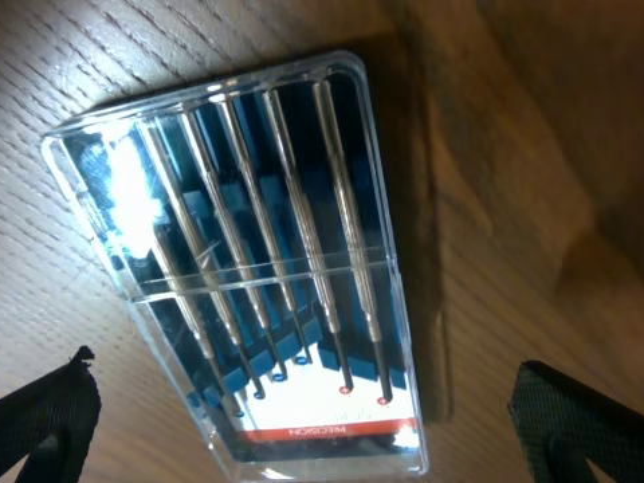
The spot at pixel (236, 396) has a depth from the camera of 15 cm.
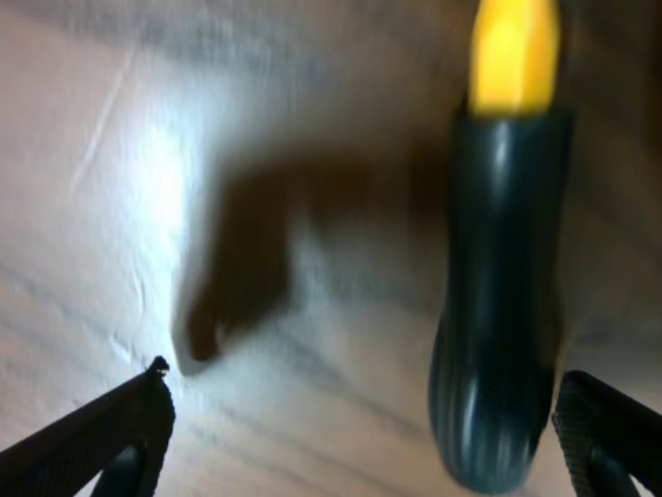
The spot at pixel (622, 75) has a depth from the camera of 7 cm.
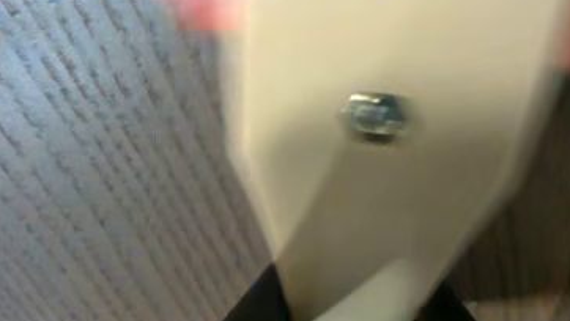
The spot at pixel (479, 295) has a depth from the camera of 10 cm.
